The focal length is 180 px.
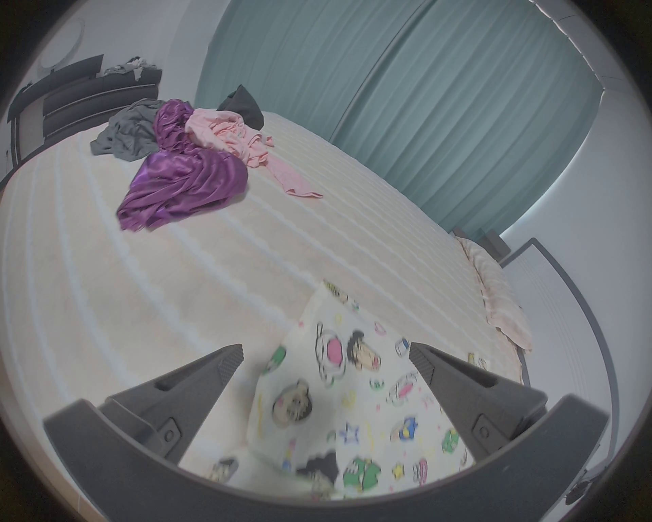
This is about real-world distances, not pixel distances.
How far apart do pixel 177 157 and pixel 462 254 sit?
1.231 meters

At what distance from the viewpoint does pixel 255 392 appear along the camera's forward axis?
13.5 cm

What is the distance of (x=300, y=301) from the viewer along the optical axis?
0.745 feet

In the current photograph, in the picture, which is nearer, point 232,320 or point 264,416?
point 264,416

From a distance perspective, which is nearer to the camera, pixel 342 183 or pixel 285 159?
pixel 285 159

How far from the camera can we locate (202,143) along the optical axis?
0.876 ft

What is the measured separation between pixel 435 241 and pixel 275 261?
2.426ft

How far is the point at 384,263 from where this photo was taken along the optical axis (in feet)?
1.244

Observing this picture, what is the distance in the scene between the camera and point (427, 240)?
65.4 centimetres

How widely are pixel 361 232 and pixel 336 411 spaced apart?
360 millimetres

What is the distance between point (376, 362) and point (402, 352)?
0.054 metres

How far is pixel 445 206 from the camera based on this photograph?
1.195 meters

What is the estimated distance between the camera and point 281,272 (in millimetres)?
243

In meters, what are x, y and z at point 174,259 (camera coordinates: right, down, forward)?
(-0.186, 0.000, 0.175)

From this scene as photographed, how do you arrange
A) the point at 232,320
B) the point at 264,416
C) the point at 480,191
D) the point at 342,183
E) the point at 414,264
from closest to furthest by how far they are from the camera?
1. the point at 264,416
2. the point at 232,320
3. the point at 414,264
4. the point at 342,183
5. the point at 480,191

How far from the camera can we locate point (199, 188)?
220 millimetres

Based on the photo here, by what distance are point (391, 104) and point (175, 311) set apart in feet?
4.850

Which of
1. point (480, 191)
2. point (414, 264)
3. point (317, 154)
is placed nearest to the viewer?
point (414, 264)

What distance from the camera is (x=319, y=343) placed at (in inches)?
7.31

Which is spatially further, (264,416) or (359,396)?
(359,396)

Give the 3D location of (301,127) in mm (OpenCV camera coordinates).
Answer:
(-152, -853, 959)

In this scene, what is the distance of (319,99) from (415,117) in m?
0.699

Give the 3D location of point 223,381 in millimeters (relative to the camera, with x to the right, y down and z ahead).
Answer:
(-52, 62, 70)
